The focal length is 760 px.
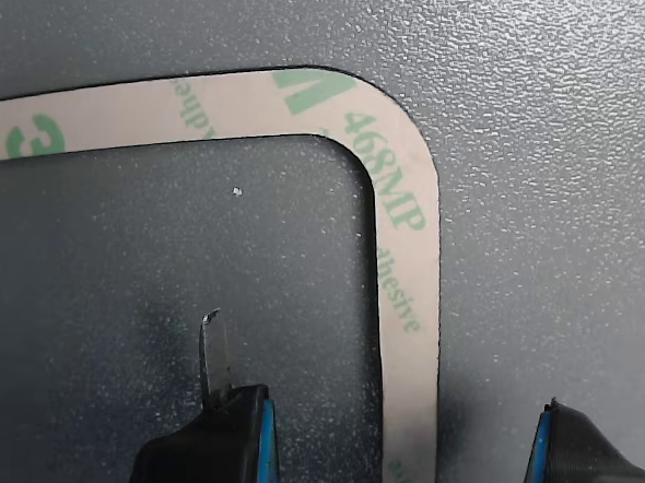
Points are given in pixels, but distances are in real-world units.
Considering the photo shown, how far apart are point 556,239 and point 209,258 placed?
2.52 inches

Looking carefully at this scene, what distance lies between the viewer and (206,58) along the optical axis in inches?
4.90

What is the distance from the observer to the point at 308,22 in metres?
0.12

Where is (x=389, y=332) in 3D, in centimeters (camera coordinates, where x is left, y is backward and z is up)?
(-1.2, -13.4, -1.6)

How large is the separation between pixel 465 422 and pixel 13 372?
95 millimetres

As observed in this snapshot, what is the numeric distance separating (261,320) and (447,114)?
51 mm

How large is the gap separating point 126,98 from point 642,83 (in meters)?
0.09

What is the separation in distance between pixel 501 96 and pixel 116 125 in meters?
0.07

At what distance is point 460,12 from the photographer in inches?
4.77

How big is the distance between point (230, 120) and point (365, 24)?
2.8 centimetres

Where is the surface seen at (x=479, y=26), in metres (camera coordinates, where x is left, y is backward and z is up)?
(-0.027, -0.122, 0.037)

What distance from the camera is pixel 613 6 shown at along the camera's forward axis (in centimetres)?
11.9

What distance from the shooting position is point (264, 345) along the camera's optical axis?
0.14 meters

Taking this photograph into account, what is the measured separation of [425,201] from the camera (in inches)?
4.99

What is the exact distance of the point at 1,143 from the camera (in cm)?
12.5

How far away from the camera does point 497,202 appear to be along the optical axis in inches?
5.21

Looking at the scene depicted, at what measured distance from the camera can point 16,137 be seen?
125mm

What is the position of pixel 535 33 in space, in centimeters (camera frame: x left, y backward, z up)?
(-3.7, -12.2, 3.7)
